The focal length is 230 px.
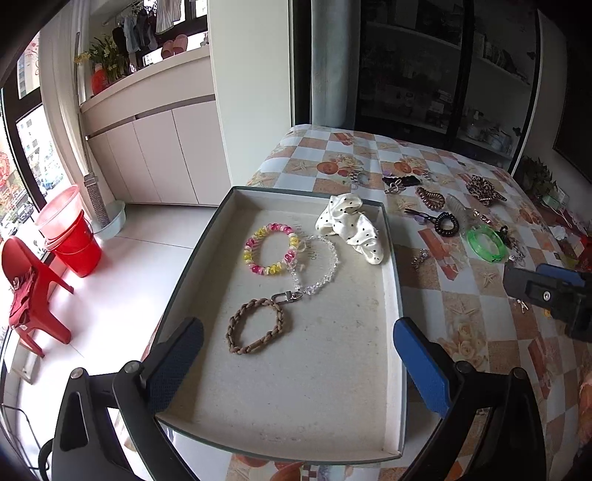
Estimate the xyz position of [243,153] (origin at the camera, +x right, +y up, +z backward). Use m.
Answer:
(-0.197, 0.356, -0.745)

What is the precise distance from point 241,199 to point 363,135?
0.447m

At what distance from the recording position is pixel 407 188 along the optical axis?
37.8 centimetres

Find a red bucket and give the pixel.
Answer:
(70, 241)

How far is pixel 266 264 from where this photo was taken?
0.824ft

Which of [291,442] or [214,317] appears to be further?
[214,317]

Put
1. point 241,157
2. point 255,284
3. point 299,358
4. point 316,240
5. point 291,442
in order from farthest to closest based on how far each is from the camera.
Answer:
point 241,157 → point 316,240 → point 255,284 → point 299,358 → point 291,442

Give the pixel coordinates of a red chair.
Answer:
(45, 305)

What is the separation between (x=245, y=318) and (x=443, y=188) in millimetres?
438

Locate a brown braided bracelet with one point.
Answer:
(255, 326)

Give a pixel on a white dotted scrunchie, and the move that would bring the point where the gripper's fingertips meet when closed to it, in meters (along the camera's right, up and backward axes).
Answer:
(352, 228), offset (0.057, 0.061, -0.105)

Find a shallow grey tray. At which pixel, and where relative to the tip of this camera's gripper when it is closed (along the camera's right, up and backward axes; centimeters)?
[392,266], offset (9.8, 2.0, -9.2)

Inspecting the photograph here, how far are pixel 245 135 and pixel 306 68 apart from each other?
30.7cm

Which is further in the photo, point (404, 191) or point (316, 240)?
point (404, 191)

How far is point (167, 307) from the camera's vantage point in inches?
7.02

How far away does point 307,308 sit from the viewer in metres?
0.218

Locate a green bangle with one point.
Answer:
[485,244]

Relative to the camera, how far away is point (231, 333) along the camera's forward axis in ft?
0.630

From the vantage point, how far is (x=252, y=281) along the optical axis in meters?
0.236

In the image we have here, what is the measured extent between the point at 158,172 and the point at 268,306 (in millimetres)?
1191

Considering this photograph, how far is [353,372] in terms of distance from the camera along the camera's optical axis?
17.8 centimetres

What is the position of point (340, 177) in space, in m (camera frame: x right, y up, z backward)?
(0.075, 0.137, -0.392)

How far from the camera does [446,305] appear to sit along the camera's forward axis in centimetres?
22.2
